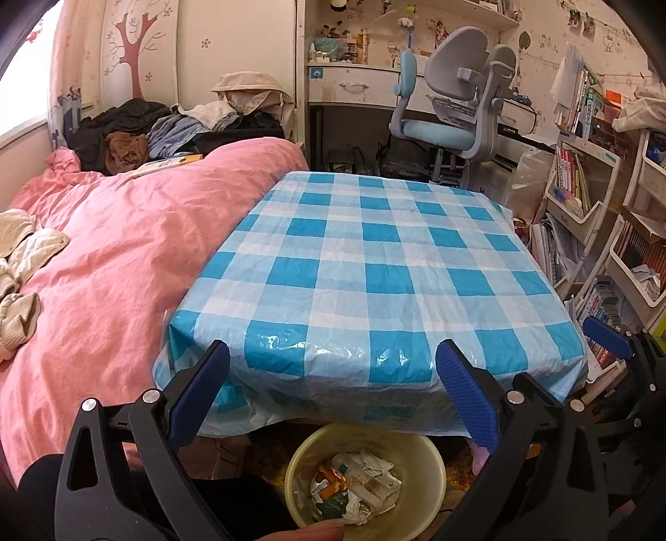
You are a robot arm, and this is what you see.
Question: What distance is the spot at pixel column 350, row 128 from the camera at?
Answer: 59.2 inches

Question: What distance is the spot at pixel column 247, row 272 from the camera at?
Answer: 11.6 inches

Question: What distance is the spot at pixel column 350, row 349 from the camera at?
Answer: 8.5 inches

